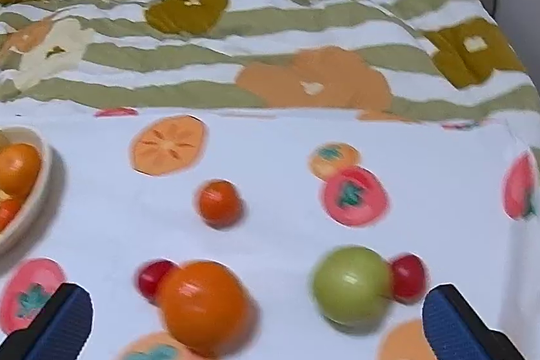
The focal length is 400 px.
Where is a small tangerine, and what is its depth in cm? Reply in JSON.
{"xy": [219, 200], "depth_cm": 31.7}
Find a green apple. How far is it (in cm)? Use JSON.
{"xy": [350, 284], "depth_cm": 23.7}
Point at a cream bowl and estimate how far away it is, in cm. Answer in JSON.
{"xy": [39, 200], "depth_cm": 34.7}
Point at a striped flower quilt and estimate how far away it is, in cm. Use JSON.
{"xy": [226, 37], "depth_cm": 84.5}
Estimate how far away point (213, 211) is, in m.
0.318
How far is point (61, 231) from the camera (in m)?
0.347
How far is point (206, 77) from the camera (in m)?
0.756
